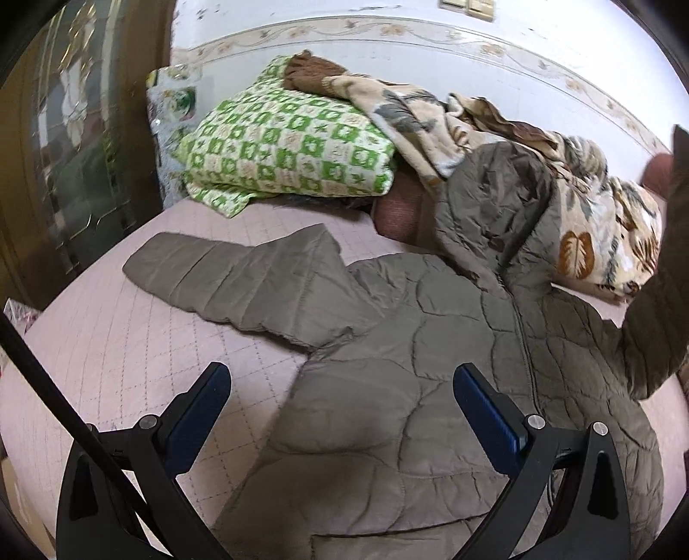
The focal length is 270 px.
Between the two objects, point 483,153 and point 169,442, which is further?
point 483,153

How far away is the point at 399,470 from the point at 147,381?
258 mm

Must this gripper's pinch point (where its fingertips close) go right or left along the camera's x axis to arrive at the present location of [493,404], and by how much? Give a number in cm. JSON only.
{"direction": "right", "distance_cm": 5.1}

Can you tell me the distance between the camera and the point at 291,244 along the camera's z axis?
336mm

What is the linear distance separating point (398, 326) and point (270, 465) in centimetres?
18.7

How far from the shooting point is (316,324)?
0.797ft

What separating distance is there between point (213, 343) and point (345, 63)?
80.7 centimetres

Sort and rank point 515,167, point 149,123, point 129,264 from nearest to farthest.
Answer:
point 129,264
point 515,167
point 149,123

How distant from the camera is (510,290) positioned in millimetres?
363

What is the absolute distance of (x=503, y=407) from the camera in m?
0.070

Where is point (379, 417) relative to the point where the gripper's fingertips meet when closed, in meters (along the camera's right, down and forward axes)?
(0.030, 0.069, 0.063)

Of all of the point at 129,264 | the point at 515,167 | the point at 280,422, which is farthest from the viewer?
the point at 515,167

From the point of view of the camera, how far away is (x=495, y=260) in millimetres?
429

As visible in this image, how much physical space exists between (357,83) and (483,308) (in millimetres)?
464

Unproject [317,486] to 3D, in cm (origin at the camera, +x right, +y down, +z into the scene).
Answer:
(-1.7, 13.5, 14.4)

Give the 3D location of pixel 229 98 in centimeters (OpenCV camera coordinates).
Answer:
(-29.8, -49.8, 52.1)

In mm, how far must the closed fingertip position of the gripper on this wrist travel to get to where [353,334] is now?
125

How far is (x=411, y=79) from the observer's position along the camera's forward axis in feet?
1.866

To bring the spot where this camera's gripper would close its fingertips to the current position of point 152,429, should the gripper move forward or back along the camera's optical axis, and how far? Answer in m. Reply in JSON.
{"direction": "back", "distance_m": 0.074}

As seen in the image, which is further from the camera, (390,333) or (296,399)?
(390,333)

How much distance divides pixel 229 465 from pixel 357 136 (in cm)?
48.2

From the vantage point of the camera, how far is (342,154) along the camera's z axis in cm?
40.9

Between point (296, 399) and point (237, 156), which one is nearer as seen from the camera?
point (296, 399)

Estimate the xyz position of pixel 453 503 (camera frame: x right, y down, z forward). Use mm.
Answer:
(81, 158, 133)

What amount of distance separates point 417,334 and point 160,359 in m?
0.288

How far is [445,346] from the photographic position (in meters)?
0.264

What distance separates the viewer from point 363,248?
47.9 cm
